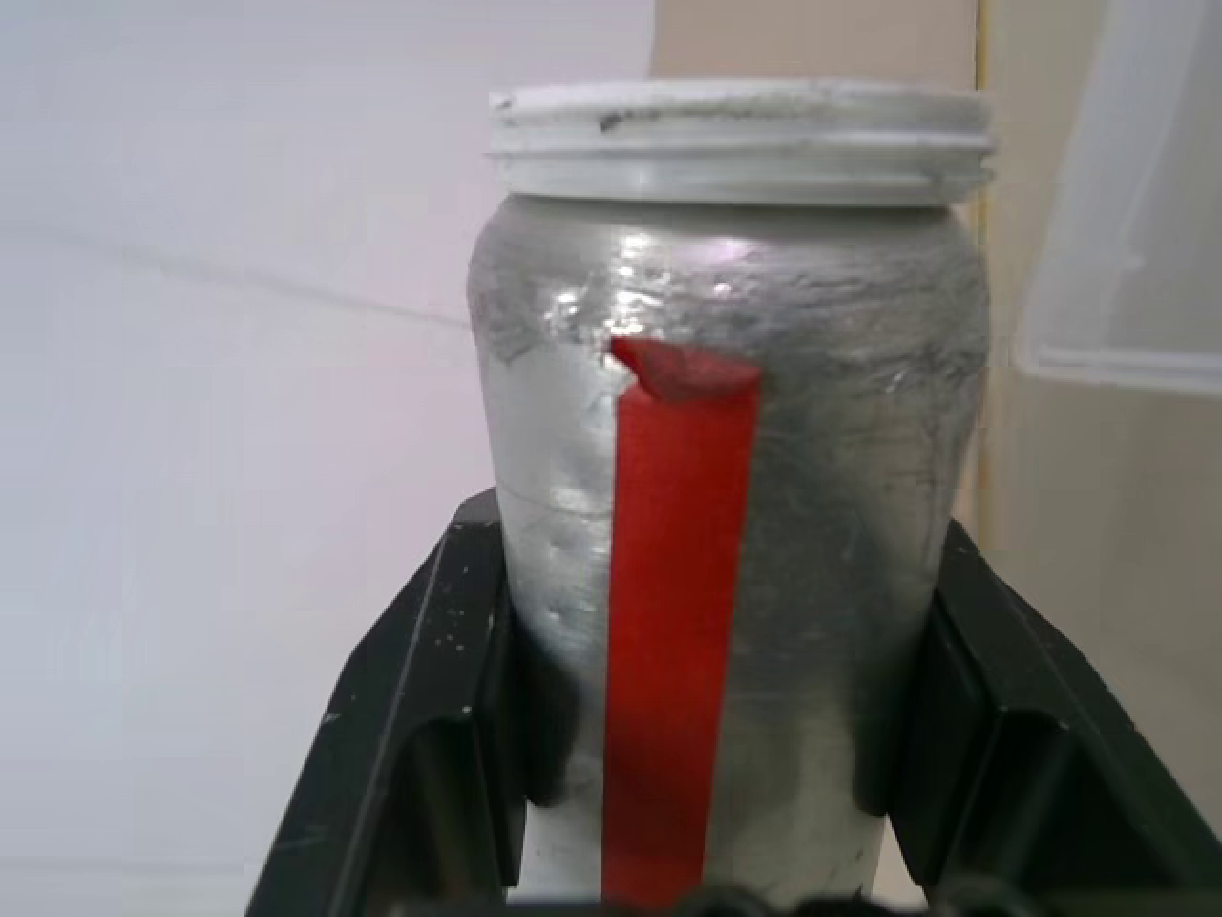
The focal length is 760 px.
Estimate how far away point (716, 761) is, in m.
0.07
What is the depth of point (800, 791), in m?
0.07
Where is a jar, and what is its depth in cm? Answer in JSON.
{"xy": [724, 476], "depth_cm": 5.6}
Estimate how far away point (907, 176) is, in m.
0.06
